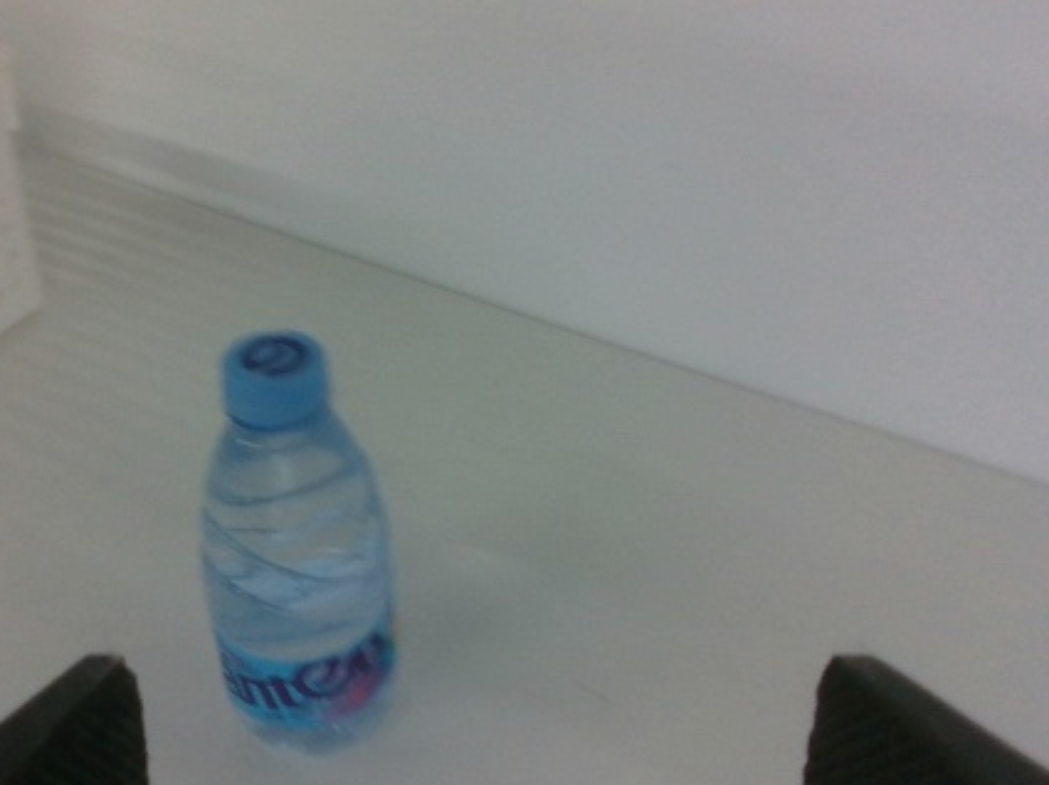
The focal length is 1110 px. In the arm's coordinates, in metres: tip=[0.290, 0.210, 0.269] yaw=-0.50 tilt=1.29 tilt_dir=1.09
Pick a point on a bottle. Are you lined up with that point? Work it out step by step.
Bottle: at (299, 554)
Spot straight below the gripper: below the image
Error right in the image ≈ -0.050 m
Error up in the image ≈ 0.178 m
Image right, in the arm's axes = (cos(yaw), sin(yaw)) = (cos(-0.50), sin(-0.50)) = (0.878, -0.479)
Image up, in the arm's axes = (-sin(yaw), cos(yaw)) = (0.479, 0.878)
Move = error right × image right + error up × image up = -0.050 × (0.878, -0.479) + 0.178 × (0.479, 0.878) = (0.041, 0.180) m
New position = tip + move = (0.290, 0.210) + (0.041, 0.180) = (0.331, 0.390) m
Length of the move = √(0.041² + 0.180²) = 0.185 m
Lined up (within 0.02 m)? 0.185 ≥ 0.02, so no
